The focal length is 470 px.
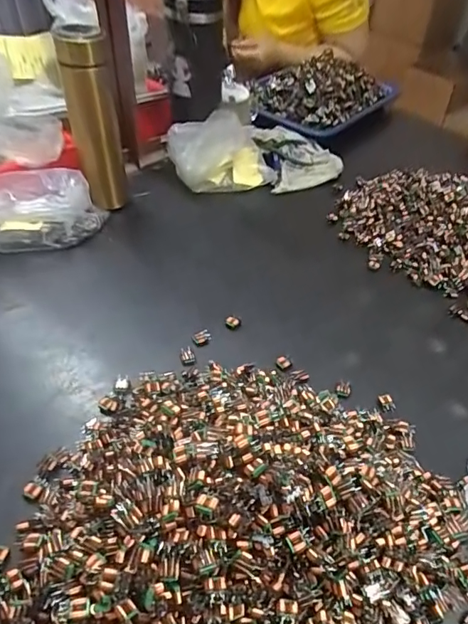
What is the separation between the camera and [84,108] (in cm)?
73.7

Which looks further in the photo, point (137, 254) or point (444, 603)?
point (137, 254)

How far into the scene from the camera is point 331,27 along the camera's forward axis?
1174mm

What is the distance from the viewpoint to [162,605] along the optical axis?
299 millimetres

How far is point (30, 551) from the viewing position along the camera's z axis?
1.213 ft

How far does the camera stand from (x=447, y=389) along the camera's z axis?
52.4 centimetres

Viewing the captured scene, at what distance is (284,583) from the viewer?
0.328 metres

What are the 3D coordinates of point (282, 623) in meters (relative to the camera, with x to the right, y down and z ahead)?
(0.034, 0.225, 0.311)

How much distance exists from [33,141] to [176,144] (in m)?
0.208

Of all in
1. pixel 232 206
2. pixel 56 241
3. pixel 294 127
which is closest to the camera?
pixel 56 241

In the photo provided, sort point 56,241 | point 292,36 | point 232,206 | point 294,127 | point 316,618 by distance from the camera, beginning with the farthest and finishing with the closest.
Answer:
point 292,36, point 294,127, point 232,206, point 56,241, point 316,618

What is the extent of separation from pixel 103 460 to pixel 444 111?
2.097 metres

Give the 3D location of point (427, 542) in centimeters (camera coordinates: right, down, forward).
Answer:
(16.6, 19.7, 37.0)

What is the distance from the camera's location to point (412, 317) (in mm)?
617

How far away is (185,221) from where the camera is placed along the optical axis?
767mm

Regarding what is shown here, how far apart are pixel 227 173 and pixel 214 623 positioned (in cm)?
68.3

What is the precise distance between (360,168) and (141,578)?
949 mm

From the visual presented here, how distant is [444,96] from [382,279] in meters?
1.661

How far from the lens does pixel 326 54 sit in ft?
3.403

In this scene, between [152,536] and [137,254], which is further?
[137,254]

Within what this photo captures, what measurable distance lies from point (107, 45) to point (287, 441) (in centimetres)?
52.5

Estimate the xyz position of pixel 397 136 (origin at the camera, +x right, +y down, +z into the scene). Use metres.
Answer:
(0.357, -0.374, 1.046)

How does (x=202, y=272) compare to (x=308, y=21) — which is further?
(x=308, y=21)
